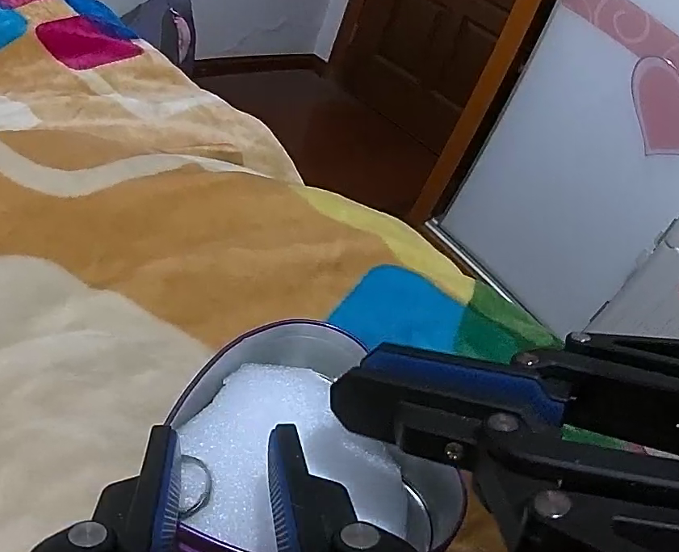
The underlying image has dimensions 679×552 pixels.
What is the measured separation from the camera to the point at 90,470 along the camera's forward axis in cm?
14.2

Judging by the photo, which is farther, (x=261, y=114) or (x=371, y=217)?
(x=261, y=114)

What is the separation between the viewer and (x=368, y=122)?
194.4cm

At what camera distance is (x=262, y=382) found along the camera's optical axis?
173 millimetres

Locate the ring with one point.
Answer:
(196,483)

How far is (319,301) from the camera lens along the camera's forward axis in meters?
0.234

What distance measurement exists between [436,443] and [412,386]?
17 mm

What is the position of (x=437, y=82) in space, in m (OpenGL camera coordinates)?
(0.400, 0.730, -1.772)

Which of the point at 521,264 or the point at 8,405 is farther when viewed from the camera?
the point at 521,264

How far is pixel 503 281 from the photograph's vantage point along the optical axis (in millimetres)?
1246

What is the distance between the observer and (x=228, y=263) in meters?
0.228

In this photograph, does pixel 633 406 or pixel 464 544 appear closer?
pixel 633 406

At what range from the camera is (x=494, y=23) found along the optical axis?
5.037 ft

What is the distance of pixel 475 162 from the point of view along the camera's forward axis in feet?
3.879

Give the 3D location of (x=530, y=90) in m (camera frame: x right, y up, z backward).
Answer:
(0.450, 0.419, -1.021)

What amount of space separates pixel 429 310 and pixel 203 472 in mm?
157

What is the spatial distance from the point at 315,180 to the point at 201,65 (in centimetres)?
69.8

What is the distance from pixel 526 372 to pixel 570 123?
41.25 inches
